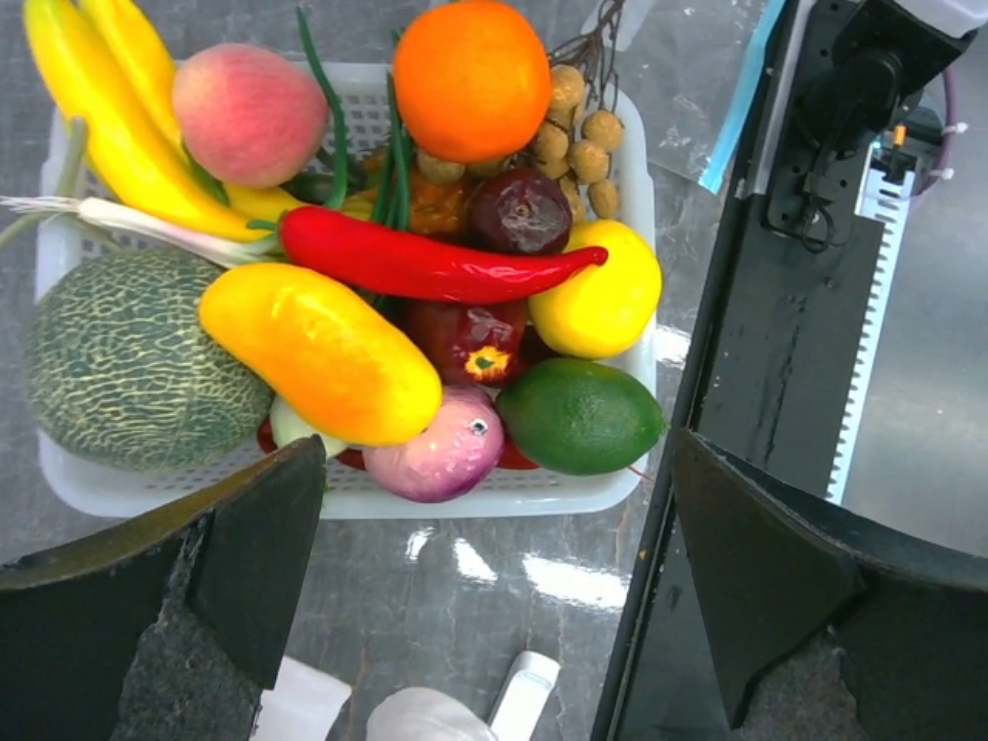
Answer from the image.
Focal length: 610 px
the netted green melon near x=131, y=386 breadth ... 8 centimeters.
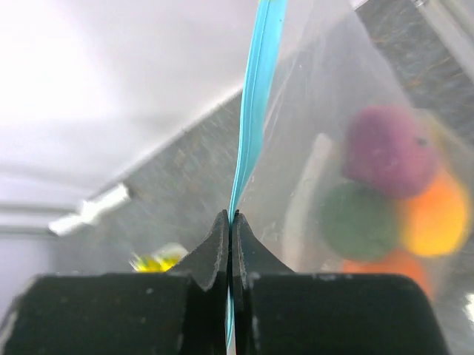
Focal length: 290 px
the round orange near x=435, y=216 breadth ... 9 centimeters.
